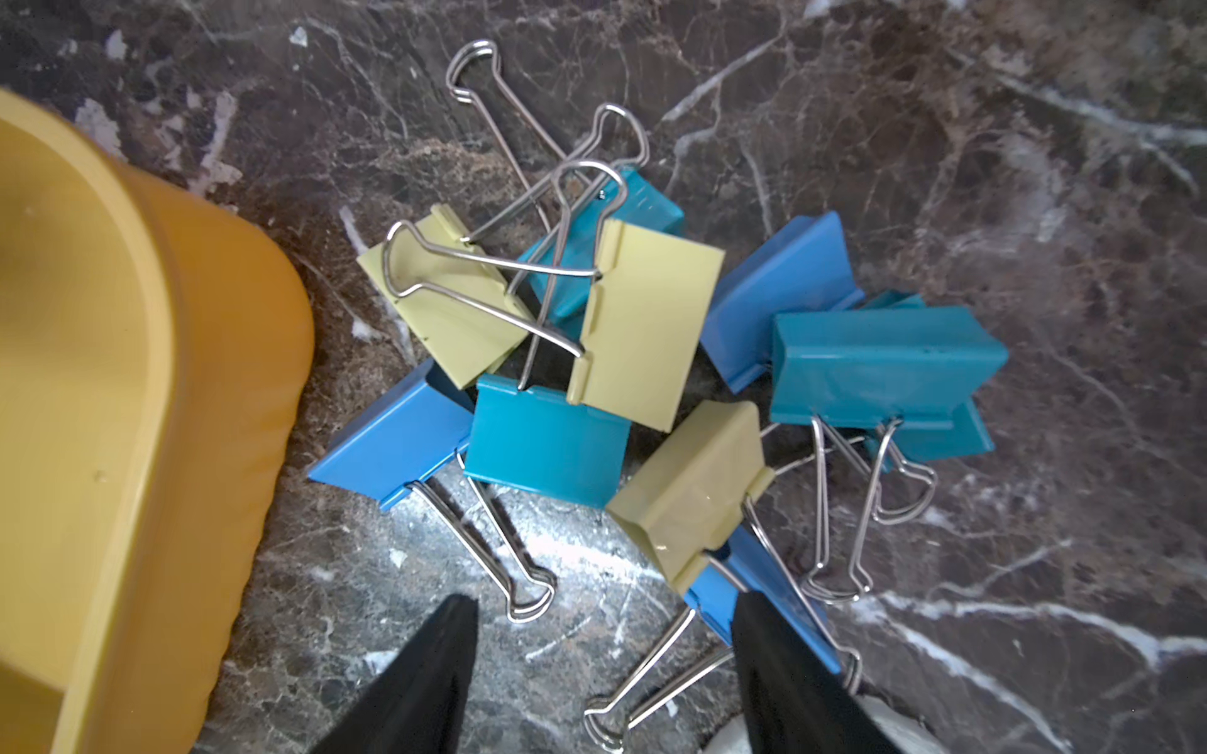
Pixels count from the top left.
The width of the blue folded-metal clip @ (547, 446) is 1.3 inches.
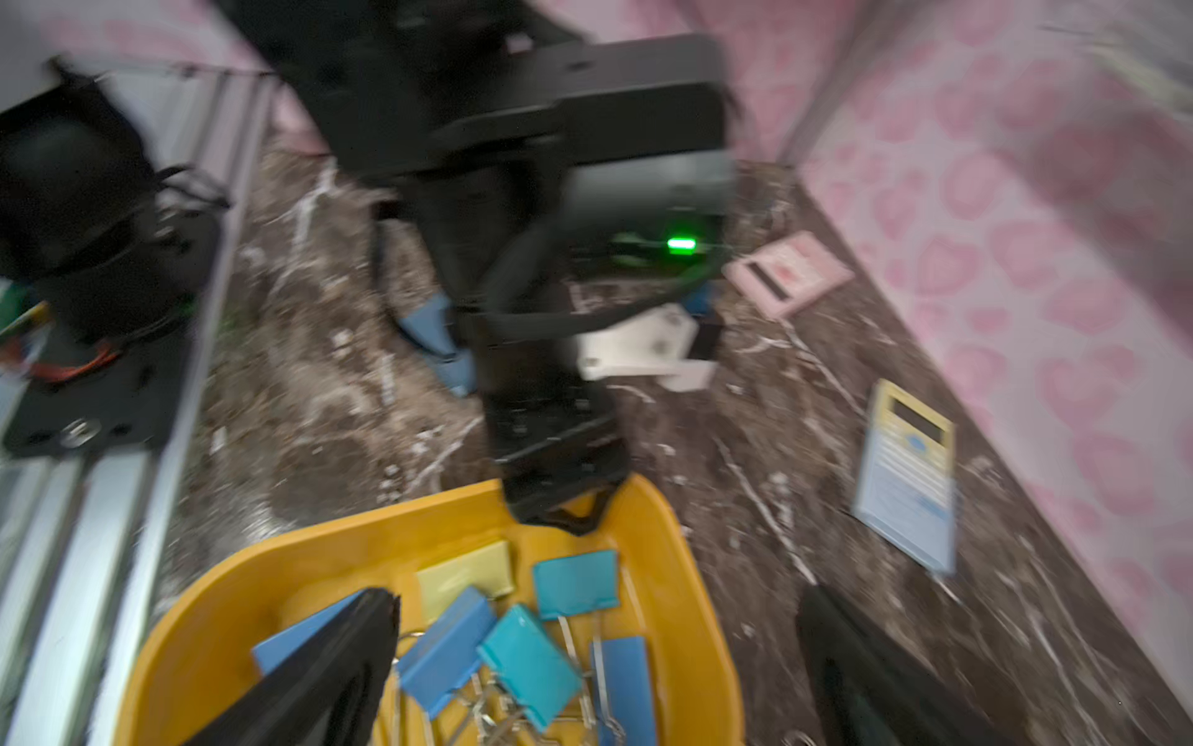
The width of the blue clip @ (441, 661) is 1.3 inches.
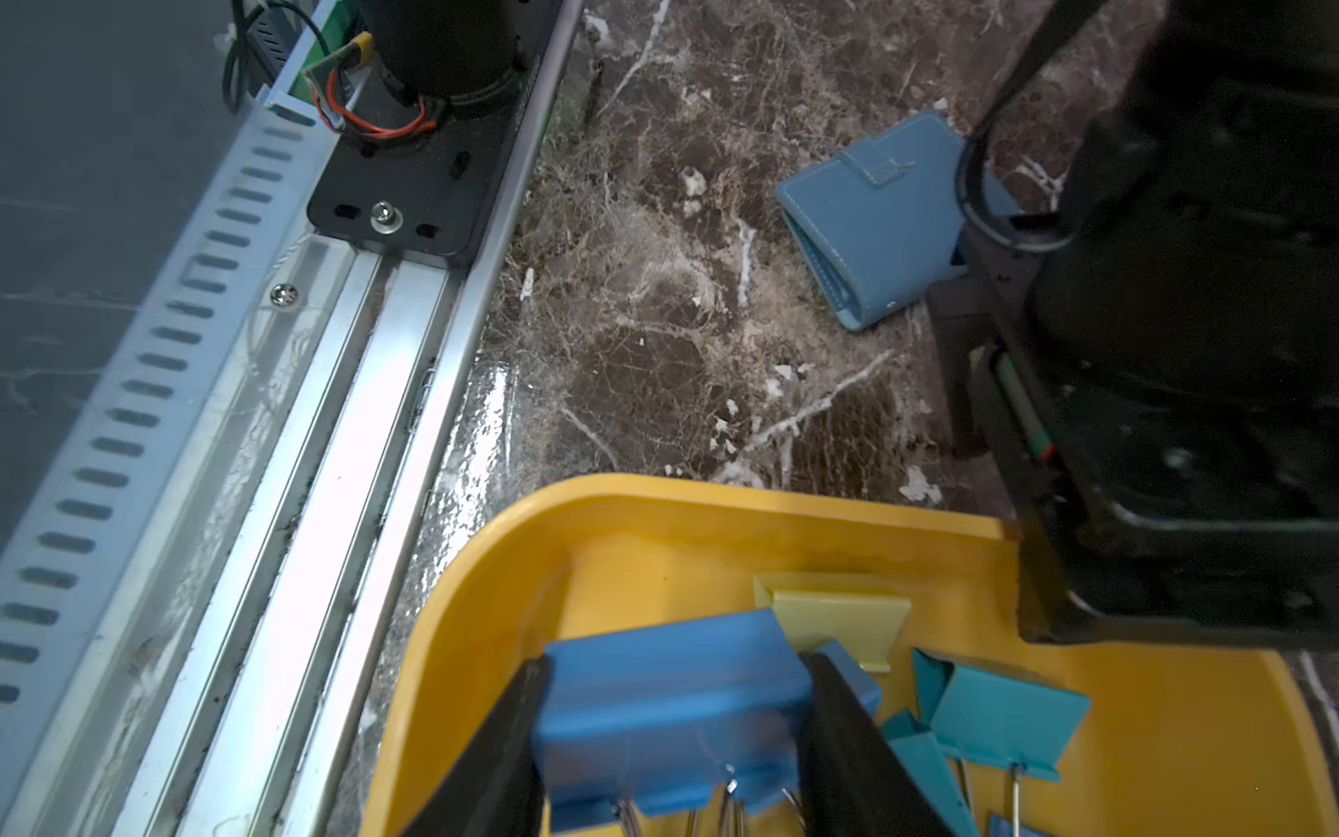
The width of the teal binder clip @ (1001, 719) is 1.3 inches.
